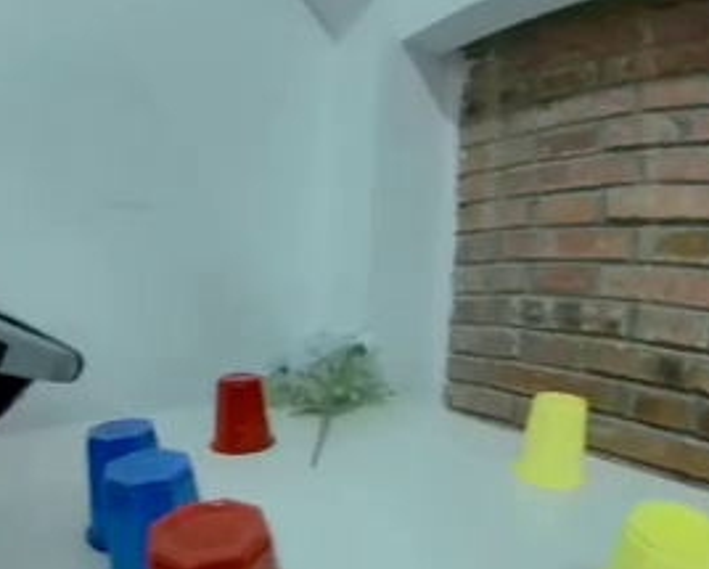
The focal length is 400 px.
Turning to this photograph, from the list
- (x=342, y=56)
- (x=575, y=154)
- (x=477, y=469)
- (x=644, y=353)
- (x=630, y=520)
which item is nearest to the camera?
(x=630, y=520)

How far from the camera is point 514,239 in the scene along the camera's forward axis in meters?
0.70

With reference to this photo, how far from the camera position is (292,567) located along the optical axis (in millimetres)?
199

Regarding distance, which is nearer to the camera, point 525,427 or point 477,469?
point 477,469

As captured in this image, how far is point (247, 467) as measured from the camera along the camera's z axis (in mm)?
347

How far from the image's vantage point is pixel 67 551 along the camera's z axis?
0.20 meters

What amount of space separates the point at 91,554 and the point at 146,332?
0.46m

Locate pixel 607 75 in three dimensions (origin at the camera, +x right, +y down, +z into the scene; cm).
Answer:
(39.6, -36.5, 58.1)

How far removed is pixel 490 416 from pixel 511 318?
0.625 ft

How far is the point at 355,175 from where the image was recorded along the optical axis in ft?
2.45

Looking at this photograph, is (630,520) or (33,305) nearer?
(630,520)

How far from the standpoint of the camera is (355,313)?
2.365 feet

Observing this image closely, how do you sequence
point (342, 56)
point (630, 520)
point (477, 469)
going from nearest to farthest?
point (630, 520) → point (477, 469) → point (342, 56)

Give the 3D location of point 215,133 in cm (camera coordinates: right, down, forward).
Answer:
(-24.1, -27.0, 70.2)

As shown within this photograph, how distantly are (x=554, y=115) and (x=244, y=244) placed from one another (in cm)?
58.7

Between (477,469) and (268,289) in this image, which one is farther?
(268,289)

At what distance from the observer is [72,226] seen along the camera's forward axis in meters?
0.56

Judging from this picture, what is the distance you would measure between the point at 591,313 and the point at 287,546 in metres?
0.56

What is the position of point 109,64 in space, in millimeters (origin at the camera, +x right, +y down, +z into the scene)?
(-389, -372, 595)

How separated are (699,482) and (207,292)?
0.83 m

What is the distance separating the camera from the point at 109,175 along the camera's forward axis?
1.956 ft

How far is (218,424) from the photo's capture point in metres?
0.39

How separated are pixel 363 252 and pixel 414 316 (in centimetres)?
15.9
